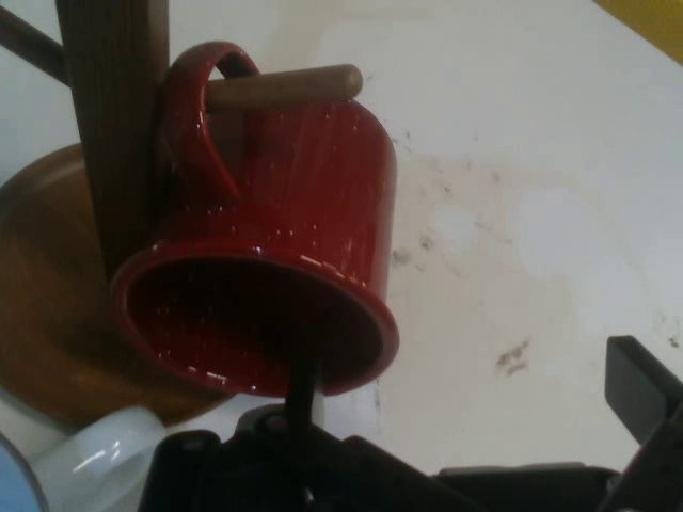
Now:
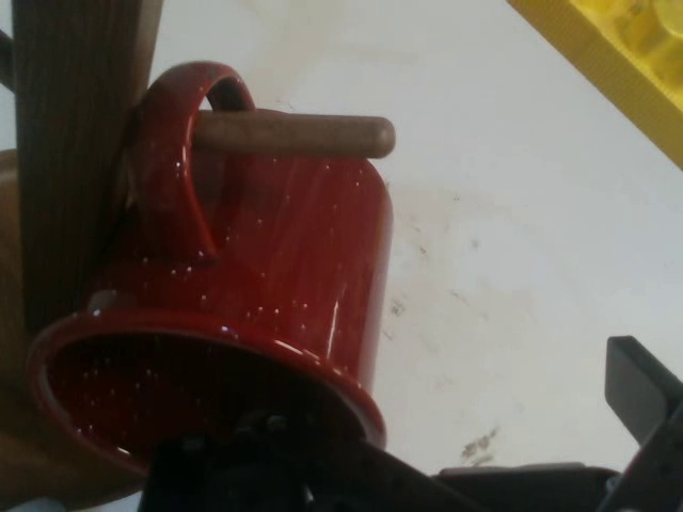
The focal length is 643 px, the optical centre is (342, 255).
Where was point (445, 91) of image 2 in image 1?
[457, 39]
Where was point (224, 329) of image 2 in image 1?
[252, 249]
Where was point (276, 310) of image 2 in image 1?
[291, 232]
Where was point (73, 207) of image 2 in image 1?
[127, 174]
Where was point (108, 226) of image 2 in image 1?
[157, 187]
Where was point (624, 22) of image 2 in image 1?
out of view
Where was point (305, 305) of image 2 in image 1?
[315, 226]
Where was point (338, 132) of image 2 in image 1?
[316, 81]
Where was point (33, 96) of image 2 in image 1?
[84, 88]
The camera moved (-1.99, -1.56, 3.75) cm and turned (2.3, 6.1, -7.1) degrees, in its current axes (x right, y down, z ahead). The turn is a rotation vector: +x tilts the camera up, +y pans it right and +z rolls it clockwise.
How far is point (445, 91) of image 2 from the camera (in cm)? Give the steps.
In image 1: (457, 39)
Lens distortion: small
Corrected for the turn = (457, 39) rotated by (-2.3, -6.1, 7.1) degrees = (410, 82)
Parallax in x = 410 - 445 = -35 px
Pixels from centre = 410 - 342 = 68 px
Depth = (focal length × move right - pixels from centre × move ahead) / parallax = (643 × (-1.99) - 68 × 3.75) / (-35) = (-1279.57 - 255) / (-35) = -1534.57 / (-35) = 43.8 cm
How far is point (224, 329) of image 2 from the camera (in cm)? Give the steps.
In image 1: (252, 249)
Lens distortion: small
Corrected for the turn = (252, 249) rotated by (-2.3, -6.1, 7.1) degrees = (181, 259)
Parallax in y = 259 - 329 = -70 px
Pixels from centre = 259 - 255 = 4 px
Depth = (focal length × move down - pixels from centre × move ahead) / parallax = (643 × (-1.56) - 4 × 3.75) / (-70) = (-1003.08 - 15) / (-70) = -1018.08 / (-70) = 14.5 cm
